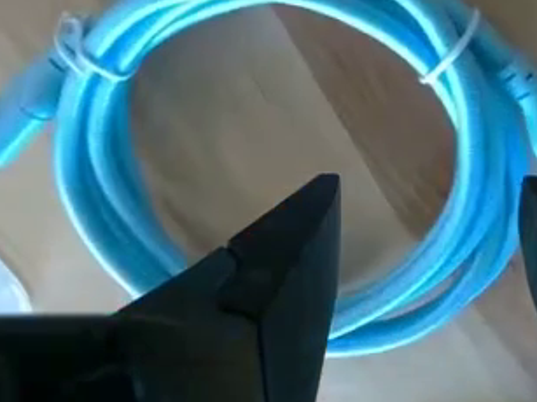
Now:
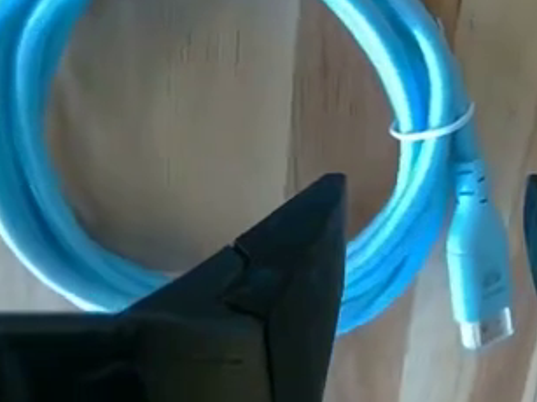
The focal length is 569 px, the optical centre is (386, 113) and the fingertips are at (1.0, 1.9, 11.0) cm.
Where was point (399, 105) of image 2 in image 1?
[405, 54]
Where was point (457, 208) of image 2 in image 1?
[524, 114]
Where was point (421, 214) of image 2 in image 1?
[488, 143]
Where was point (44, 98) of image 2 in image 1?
[146, 204]
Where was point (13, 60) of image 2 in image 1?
[102, 190]
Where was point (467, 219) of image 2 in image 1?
out of view
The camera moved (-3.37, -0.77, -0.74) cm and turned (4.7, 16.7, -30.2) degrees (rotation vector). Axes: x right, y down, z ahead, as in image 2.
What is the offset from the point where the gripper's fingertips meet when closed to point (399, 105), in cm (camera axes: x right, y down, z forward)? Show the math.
In image 1: (405, 54)
Lens distortion: small
Without the rotation = (405, 54) rotated by (-4.7, -16.7, 30.2) degrees = (260, 72)
Shift in x = 260 - 399 = -139 px
Pixels from centre = 260 - 386 = -126 px
Depth = (focal length * move right - pixels from centre * move ahead) / shift = (569 * (-3.37) - (-126) * (-0.74)) / (-139) = (-1917.53 - 93.24) / (-139) = -2010.77 / (-139) = 14.5 cm
Right of the camera = (x - centre x) * depth / focal length = (399 - 386) * 14.5 / 569 = 0.3 cm
Down from the camera = (y - centre y) * depth / focal length = (105 - 113) * 14.5 / 569 = -0.2 cm
Offset = (right, down, depth) - fingertips = (0.3, -0.2, 14.5) - (1.0, 1.9, 11.0) = (-0.7, -2.1, 3.5) cm
Between the fingers? no
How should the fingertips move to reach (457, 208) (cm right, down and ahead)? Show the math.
In image 1: (524, 114)
Lens distortion: small
Without the rotation = (524, 114) rotated by (-4.7, -16.7, 30.2) degrees = (332, 184)
Shift in x = 332 - 457 = -125 px
Pixels from centre = 332 - 386 = -54 px
Depth = (focal length * move right - pixels from centre * move ahead) / shift = (569 * (-3.37) - (-54) * (-0.74)) / (-125) = (-1917.53 - 39.96) / (-125) = -1957.49 / (-125) = 15.7 cm
Right of the camera = (x - centre x) * depth / focal length = (457 - 386) * 15.7 / 569 = 2.0 cm
Down from the camera = (y - centre y) * depth / focal length = (208 - 113) * 15.7 / 569 = 2.6 cm
Offset = (right, down, depth) - fingertips = (2.0, 2.6, 15.7) - (1.0, 1.9, 11.0) = (1.0, 0.7, 4.7) cm
Between the fingers? no
